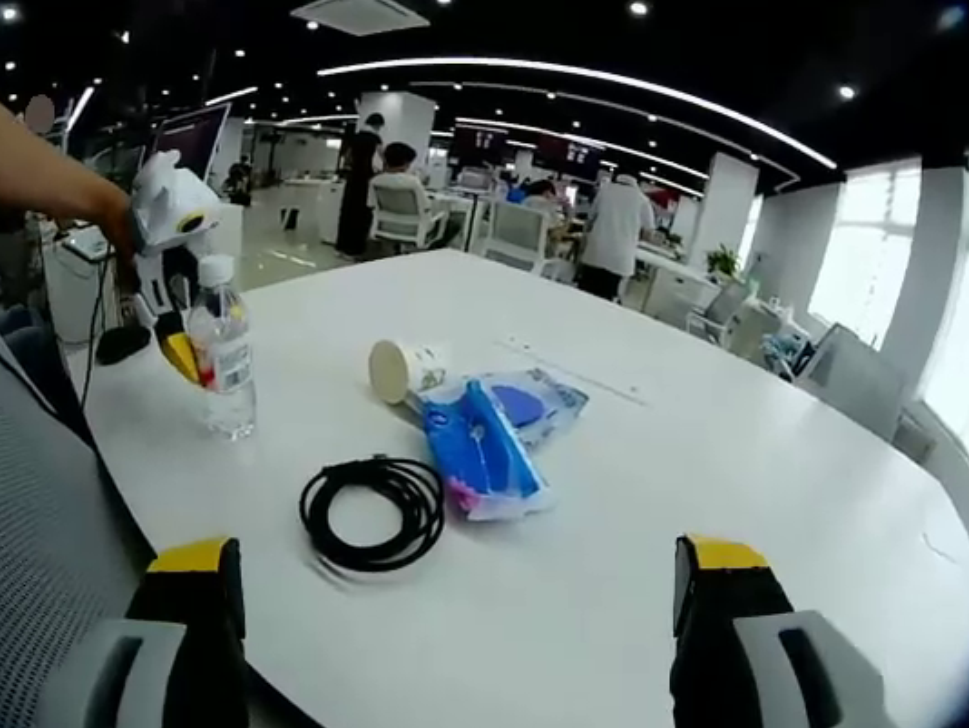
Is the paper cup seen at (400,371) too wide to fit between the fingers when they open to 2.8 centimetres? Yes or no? yes
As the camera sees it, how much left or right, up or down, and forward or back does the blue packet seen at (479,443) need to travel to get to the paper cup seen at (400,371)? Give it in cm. left: 8.3 centimetres / up: 6.8 centimetres / forward: 6.4 centimetres
